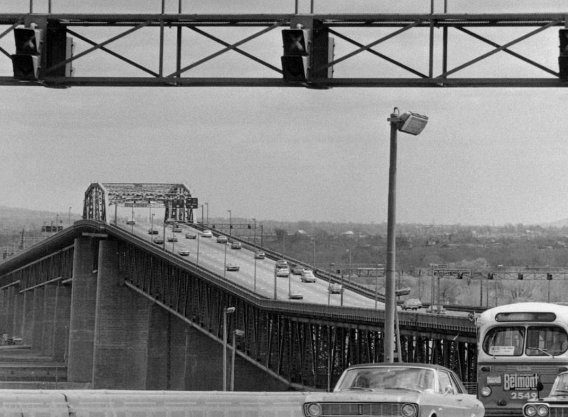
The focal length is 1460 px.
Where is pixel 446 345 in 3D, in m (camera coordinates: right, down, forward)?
(8.67, 7.35, 78.24)

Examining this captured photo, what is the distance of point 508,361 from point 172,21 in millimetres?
13161

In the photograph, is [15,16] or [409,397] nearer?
[409,397]

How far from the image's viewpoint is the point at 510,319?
34537 mm

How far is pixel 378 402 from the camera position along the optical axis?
20995 mm

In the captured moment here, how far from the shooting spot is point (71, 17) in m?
25.4

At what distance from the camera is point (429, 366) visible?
887 inches

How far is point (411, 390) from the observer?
21756 mm

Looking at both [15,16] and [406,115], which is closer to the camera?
[15,16]

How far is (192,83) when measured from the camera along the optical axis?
25.2m

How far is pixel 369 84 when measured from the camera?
81.5 ft

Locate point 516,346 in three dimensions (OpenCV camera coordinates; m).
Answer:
(5.44, 3.24, 34.34)

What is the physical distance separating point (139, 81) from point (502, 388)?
13114 millimetres

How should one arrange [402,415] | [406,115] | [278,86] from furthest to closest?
[406,115] > [278,86] > [402,415]

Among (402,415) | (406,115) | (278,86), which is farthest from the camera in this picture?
(406,115)

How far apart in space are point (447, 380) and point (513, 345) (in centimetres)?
1178

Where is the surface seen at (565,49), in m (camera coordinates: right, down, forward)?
(4.74, -2.69, 24.85)

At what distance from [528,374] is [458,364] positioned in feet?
143

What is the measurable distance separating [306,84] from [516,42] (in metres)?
3.72

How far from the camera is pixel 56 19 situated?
25401 mm

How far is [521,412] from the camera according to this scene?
110ft

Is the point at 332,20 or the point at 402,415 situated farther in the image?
the point at 332,20

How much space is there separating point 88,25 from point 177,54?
1699 millimetres
